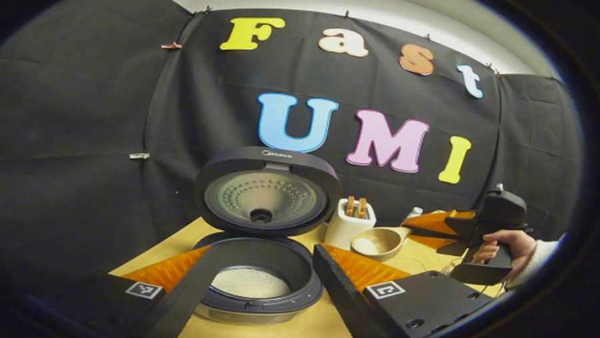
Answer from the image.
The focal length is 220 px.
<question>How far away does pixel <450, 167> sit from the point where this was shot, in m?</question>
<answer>The depth of pixel <450, 167> is 0.856 meters.</answer>
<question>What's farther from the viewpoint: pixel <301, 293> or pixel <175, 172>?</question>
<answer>Checking pixel <301, 293> against pixel <175, 172>, the farther from the camera turns out to be pixel <175, 172>.</answer>
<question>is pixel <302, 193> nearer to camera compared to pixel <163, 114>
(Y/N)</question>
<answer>Y.</answer>
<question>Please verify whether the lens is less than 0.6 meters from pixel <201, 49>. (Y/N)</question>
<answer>N.</answer>
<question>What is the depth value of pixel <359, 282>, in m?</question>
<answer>Pixel <359, 282> lies at roughly 0.095 meters from the camera.</answer>
